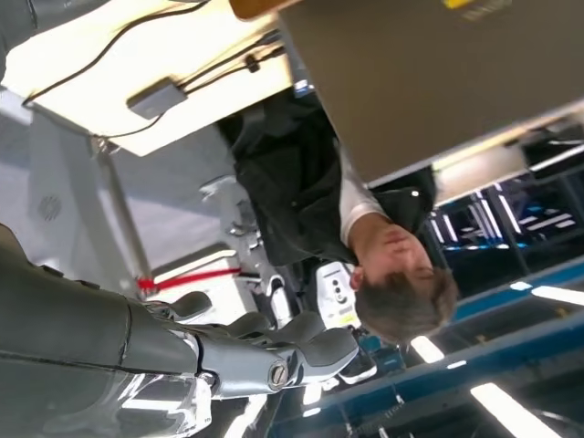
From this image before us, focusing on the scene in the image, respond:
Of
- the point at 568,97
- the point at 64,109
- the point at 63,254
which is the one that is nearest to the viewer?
the point at 568,97

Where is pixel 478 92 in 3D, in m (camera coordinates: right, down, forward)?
(0.156, -0.107, 0.348)

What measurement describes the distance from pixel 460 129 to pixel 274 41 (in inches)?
11.24

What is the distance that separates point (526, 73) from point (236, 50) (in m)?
0.324

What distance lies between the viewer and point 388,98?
363 mm

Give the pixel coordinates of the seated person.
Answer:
(344, 211)

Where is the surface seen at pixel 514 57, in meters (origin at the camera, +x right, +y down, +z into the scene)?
(0.189, -0.138, 0.354)

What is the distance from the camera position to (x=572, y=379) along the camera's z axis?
337.2 centimetres

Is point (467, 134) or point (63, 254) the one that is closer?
point (467, 134)

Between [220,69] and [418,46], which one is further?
[220,69]

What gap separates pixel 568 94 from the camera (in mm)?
332

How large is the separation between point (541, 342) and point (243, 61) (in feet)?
13.744

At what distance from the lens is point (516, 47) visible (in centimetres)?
35.7

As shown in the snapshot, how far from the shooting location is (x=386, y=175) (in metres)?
0.335

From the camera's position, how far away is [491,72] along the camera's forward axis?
35.3 centimetres

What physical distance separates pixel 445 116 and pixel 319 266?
1808mm

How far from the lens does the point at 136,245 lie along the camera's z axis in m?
2.011

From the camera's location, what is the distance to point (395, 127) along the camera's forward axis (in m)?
0.350
